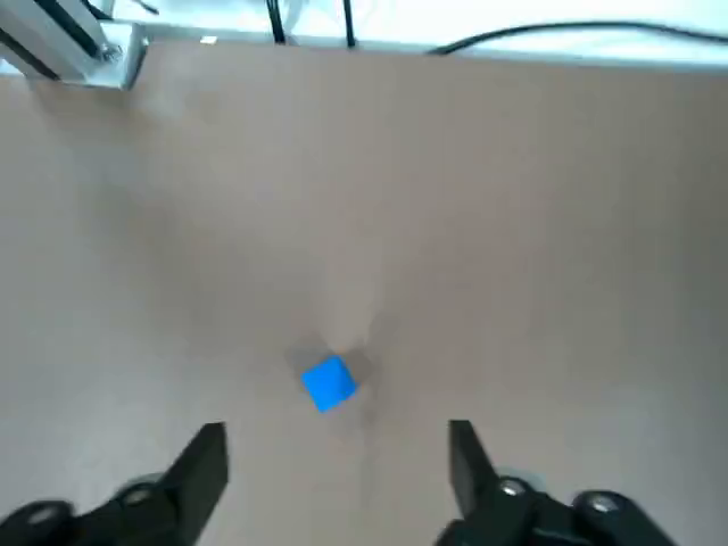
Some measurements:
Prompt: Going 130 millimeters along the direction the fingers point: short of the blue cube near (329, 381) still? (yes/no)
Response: no

